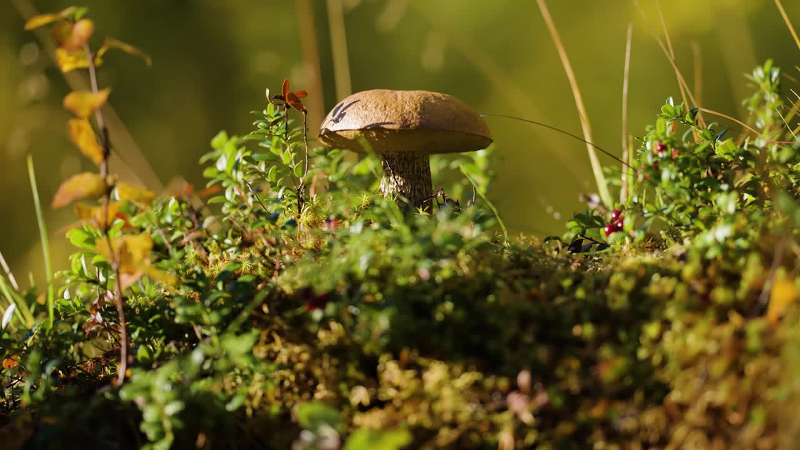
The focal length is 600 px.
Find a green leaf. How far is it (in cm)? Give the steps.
Location: (379, 439)
Edge pixels: (345, 444), (411, 438)
Size in pixels = √((411 - 345)² + (444 - 438)²) = 66 px
True size ≈ 2.3 cm
Distance from the camera = focal length · true size / size in pixels = 600 · 2.3 / 66 = 20.9 cm
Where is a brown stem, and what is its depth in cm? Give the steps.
Location: (105, 227)
Edge pixels: (85, 45), (124, 381)
Size in pixels = √((124 - 85)² + (381 - 45)²) = 338 px
True size ≈ 16.0 cm
Distance from the camera = focal length · true size / size in pixels = 600 · 16.0 / 338 = 28.4 cm
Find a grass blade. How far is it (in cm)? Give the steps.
Location: (44, 241)
Edge pixels: (31, 156), (52, 327)
Size in pixels = √((52 - 31)² + (327 - 156)²) = 172 px
True size ≈ 9.8 cm
Distance from the camera = focal length · true size / size in pixels = 600 · 9.8 / 172 = 34.2 cm
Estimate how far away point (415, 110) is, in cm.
44.3
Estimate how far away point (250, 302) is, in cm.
31.5
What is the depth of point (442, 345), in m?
0.260
